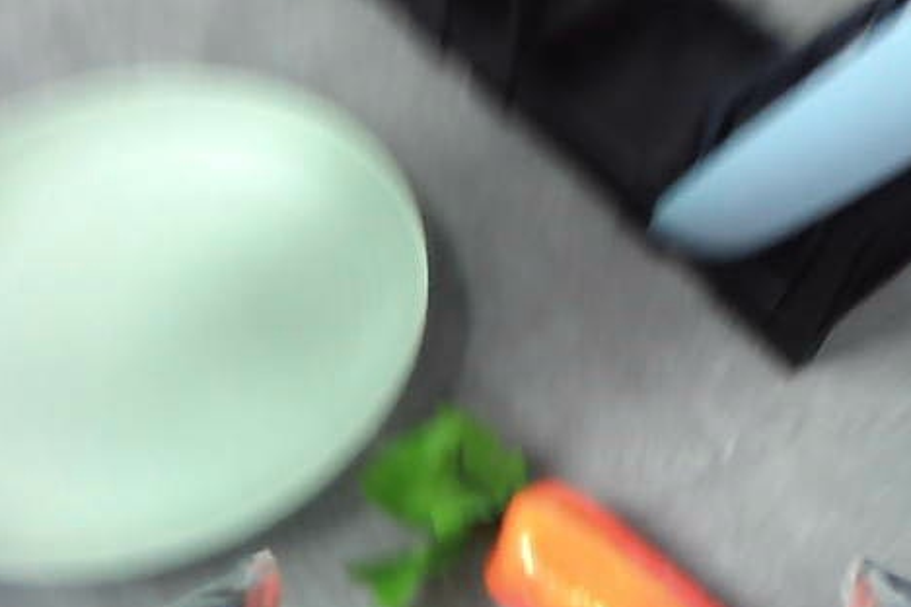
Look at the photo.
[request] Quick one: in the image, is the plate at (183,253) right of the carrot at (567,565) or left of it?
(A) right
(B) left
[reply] B
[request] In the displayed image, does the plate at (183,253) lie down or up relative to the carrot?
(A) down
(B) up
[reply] B
